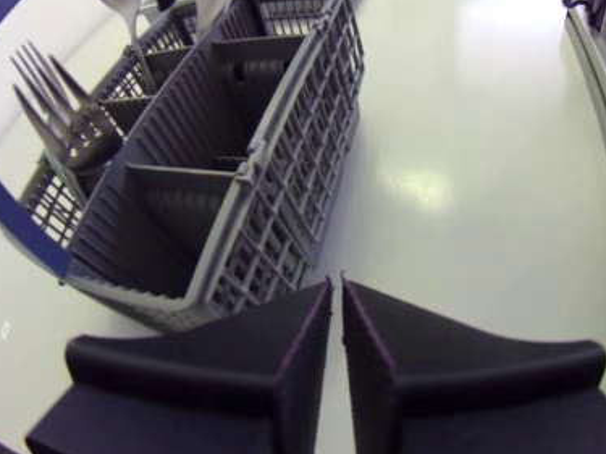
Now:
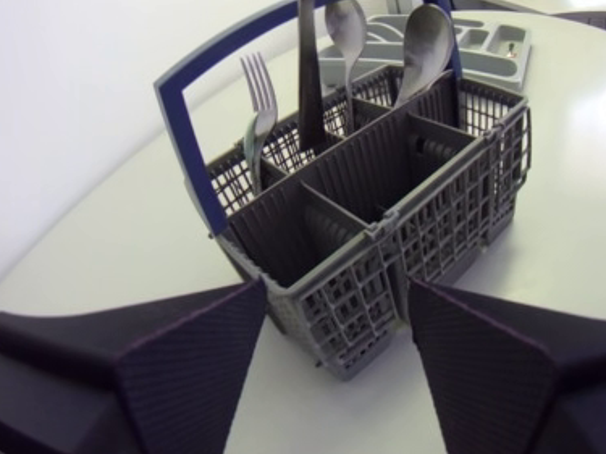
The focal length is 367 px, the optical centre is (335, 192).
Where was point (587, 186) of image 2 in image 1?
[426, 104]
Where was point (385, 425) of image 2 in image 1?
hidden
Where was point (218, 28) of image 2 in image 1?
out of view
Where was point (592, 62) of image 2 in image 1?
out of view
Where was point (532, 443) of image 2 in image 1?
on the gripper
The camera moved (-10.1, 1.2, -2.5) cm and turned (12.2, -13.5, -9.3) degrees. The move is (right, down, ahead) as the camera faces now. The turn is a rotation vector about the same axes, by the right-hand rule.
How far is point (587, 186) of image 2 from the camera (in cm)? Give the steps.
Same point in image 1: (426, 104)
Lens distortion: too large to triangulate
Estimated depth ≈ 30.7 cm
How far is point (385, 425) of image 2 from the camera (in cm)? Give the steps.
Same point in image 1: hidden, so can't triangulate
Estimated depth ≈ 19.9 cm
